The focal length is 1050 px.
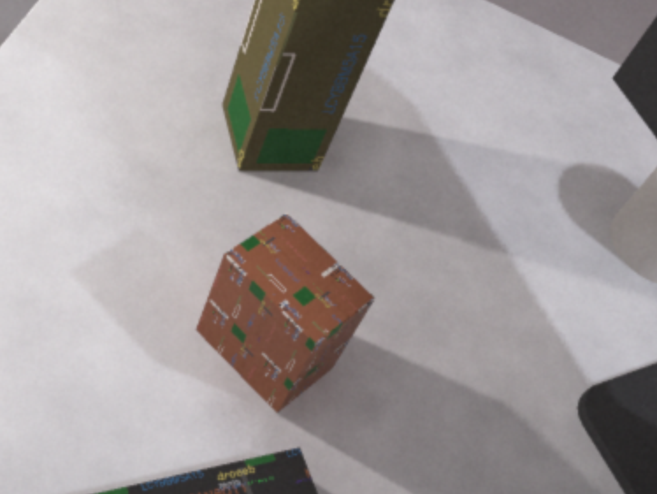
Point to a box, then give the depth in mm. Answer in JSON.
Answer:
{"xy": [308, 37], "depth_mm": 741}

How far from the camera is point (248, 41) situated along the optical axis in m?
0.811

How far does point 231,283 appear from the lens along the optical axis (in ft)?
2.243

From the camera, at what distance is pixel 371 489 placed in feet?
2.331

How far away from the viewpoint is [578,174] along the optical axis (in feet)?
3.160

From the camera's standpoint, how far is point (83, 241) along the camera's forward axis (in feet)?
2.493

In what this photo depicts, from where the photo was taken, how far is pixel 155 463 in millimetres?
674
